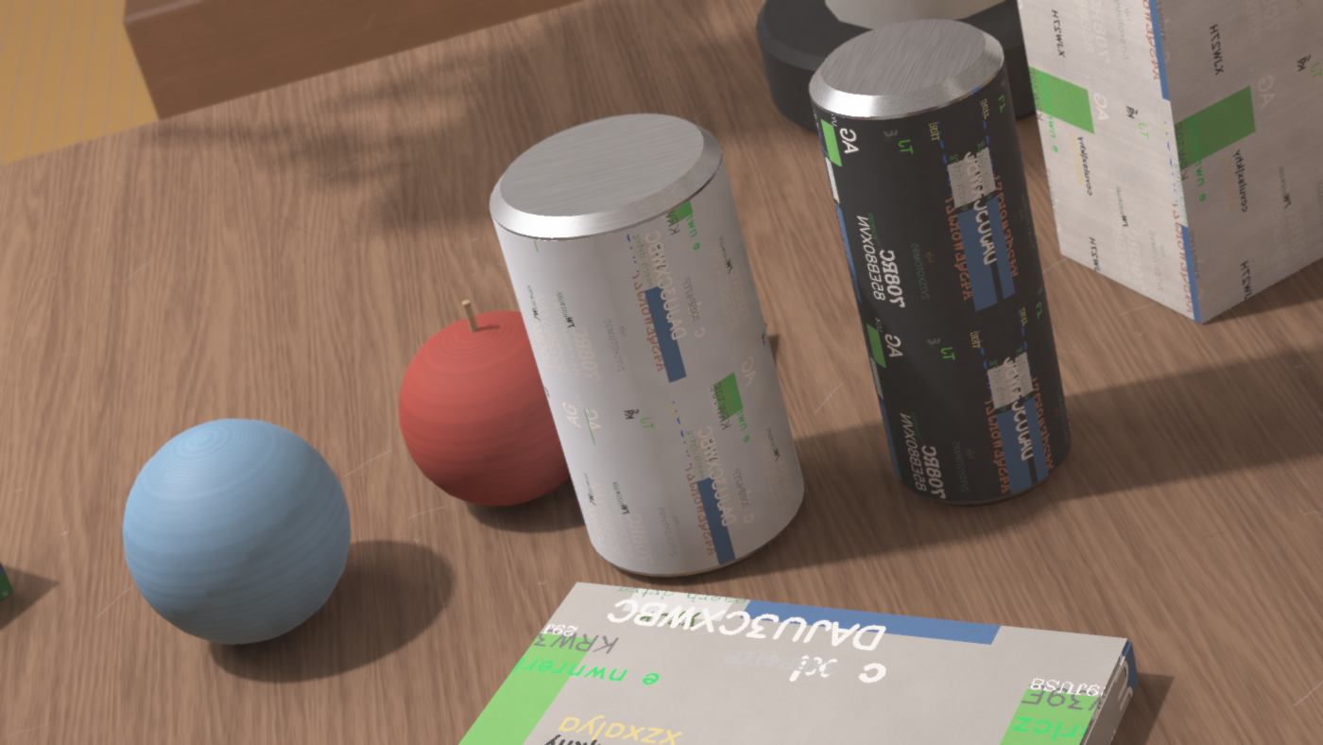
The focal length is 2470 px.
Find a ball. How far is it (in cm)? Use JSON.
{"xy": [236, 531], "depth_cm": 70.1}
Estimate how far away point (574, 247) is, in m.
0.659
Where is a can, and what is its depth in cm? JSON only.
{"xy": [650, 343], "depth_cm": 67.4}
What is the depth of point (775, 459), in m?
0.712
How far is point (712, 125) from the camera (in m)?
0.973
